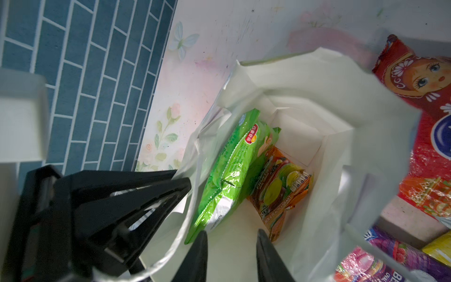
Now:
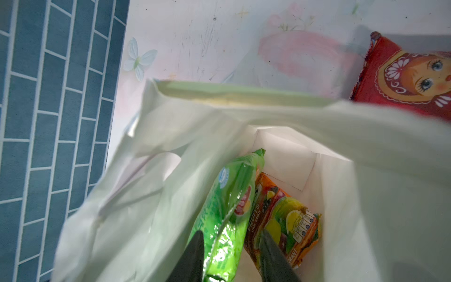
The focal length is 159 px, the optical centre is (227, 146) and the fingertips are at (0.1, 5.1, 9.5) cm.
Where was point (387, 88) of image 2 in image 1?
[390, 83]
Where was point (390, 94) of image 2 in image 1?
[391, 88]
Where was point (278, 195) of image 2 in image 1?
[285, 162]
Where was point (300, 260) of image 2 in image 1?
[292, 205]
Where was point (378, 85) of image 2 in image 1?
[384, 80]
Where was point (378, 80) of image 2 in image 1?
[385, 76]
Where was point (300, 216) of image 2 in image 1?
[298, 174]
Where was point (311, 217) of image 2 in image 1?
[306, 175]
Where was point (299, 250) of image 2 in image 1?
[292, 196]
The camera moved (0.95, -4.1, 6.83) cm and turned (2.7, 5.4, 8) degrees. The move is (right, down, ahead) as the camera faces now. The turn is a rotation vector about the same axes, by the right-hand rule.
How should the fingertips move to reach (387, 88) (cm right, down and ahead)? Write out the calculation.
In image 1: (390, 83)
Lens distortion: small
With the camera's turn undone = (390, 83) rotated by (-2.7, -5.4, -8) degrees = (351, 77)
Shift in x = 351 - 387 = -36 px
Pixels from centre = 351 - 227 = 124 px
Depth = (focal length * move right - pixels from centre * move ahead) / shift = (159 * 0.95 - 124 * 6.83) / (-36) = (151.05 - 846.92) / (-36) = -695.87 / (-36) = 19.3 cm
Right of the camera: about 19.5 cm
Down from the camera: about -6.6 cm
From the fingertips = (right, down, depth) - fingertips = (19.5, -6.6, 19.3) - (0.1, 5.1, 9.5) = (19.4, -11.7, 9.8) cm
Between the fingers? no
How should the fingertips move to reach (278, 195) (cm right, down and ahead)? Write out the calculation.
In image 1: (285, 162)
Lens distortion: small
With the camera's turn undone = (285, 162) rotated by (-2.7, -5.4, -8) degrees = (271, 162)
Shift in y = 162 - 195 = -33 px
Pixels from centre = 162 - 146 = 16 px
Depth = (focal length * move down - pixels from centre * move ahead) / shift = (159 * (-4.1) - 16 * 6.83) / (-33) = (-651.9 - 109.28) / (-33) = -761.18 / (-33) = 23.1 cm
Right of the camera: about 7.5 cm
Down from the camera: about 6.7 cm
From the fingertips = (right, down, depth) - fingertips = (7.5, 6.7, 23.1) - (0.1, 5.1, 9.5) = (7.4, 1.6, 13.6) cm
Between the fingers? no
